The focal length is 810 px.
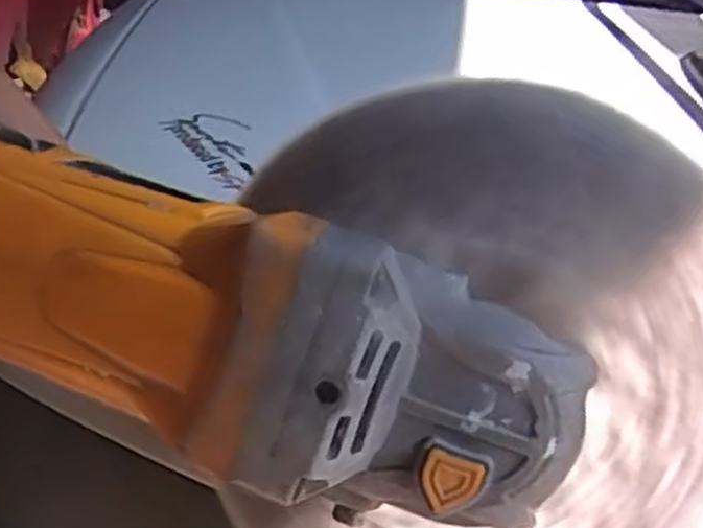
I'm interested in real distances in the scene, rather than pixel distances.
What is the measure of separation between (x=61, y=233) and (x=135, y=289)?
32mm

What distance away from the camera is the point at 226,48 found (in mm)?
1416

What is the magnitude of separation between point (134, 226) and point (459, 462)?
125 mm

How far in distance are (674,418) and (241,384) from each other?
7.53 inches

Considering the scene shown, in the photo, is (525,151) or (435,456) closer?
(435,456)

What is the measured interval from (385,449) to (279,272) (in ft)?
0.226

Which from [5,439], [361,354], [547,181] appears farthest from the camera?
[5,439]

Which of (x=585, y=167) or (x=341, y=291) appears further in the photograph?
(x=585, y=167)

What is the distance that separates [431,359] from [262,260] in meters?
0.062

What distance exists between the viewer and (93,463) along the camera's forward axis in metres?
0.417

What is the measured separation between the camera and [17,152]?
0.263 metres

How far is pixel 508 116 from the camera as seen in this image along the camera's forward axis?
34.8cm

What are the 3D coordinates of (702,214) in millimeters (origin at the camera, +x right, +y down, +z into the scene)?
(130, -18, 350)

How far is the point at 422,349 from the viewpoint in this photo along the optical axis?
0.261 metres

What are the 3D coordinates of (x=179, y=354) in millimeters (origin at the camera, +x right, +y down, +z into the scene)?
(-53, 28, 245)

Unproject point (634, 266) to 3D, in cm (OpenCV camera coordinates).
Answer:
(10.4, 0.1, 34.3)

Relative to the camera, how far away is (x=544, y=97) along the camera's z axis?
34.8 cm

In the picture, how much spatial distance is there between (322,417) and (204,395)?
0.037 meters

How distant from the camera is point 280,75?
1367 mm

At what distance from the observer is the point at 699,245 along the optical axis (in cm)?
34.8

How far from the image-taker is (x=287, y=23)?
1.354 meters

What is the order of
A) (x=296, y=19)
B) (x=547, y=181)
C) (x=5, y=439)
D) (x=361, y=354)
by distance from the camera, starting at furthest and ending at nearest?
(x=296, y=19)
(x=5, y=439)
(x=547, y=181)
(x=361, y=354)
